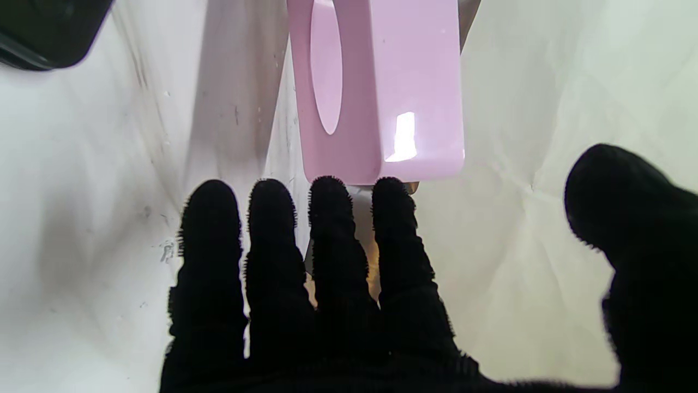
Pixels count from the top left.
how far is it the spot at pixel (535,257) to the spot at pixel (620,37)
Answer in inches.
roughly 15 inches
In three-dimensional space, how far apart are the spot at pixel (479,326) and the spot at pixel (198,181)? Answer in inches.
roughly 22 inches
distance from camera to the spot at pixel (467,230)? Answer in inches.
roughly 22 inches
